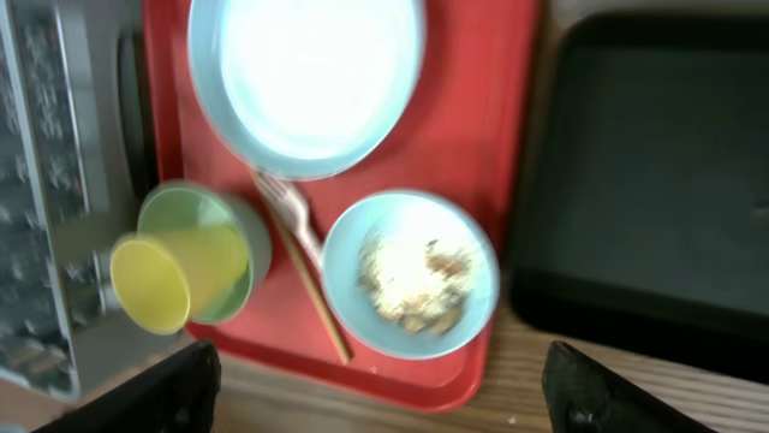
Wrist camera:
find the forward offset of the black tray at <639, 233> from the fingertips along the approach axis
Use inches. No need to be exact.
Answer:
Approx. 6 inches
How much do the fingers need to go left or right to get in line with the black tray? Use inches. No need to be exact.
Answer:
Right by 7 inches
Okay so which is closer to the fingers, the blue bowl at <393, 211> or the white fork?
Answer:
The blue bowl
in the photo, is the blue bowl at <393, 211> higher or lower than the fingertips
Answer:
Higher
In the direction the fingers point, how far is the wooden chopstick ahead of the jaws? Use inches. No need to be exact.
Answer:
Approx. 8 inches
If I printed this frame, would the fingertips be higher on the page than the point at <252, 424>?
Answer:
Yes
